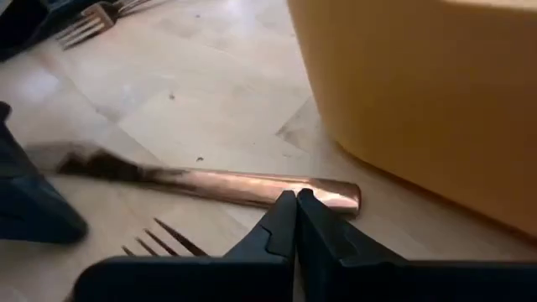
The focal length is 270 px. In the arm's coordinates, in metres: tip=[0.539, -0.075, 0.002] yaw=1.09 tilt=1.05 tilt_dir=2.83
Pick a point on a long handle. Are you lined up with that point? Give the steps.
Long handle: at (227, 186)
Going straight down, the gripper lands at: (300, 209)
Offset right in the image ≈ -0.033 m
Offset up in the image ≈ 0.014 m
Image right, in the arm's axes = (cos(yaw), sin(yaw)) = (cos(1.09), sin(1.09)) = (0.462, 0.887)
Image up, in the arm's axes = (-sin(yaw), cos(yaw)) = (-0.887, 0.462)
Move = offset right · image right + offset up · image up = -0.033 · (0.462, 0.887) + 0.014 · (-0.887, 0.462) = (-0.028, -0.023) m
Target = tip + move = (0.539, -0.075) + (-0.028, -0.023) = (0.511, -0.098) m
Distance to move = √((-0.028)² + (-0.023)²) = 0.036 m
Lined up (within 0.02 m)? 0.036 ≥ 0.02, so no
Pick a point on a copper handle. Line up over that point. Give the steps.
Copper handle: at (336, 195)
Going straight down, the gripper lands at: (300, 209)
Offset right in the image ≈ 0.016 m
Offset up in the image ≈ 0.003 m
Image right, in the arm's axes = (cos(yaw), sin(yaw)) = (cos(1.09), sin(1.09)) = (0.462, 0.887)
Image up, in the arm's axes = (-sin(yaw), cos(yaw)) = (-0.887, 0.462)
Move = offset right · image right + offset up · image up = 0.016 · (0.462, 0.887) + 0.003 · (-0.887, 0.462) = (0.005, 0.016) m
Target = tip + move = (0.539, -0.075) + (0.005, 0.016) = (0.544, -0.059) m
Distance to move = √(0.005² + 0.016²) = 0.017 m
Lined up before the move (within 0.02 m)? 0.017 < 0.02, so yes
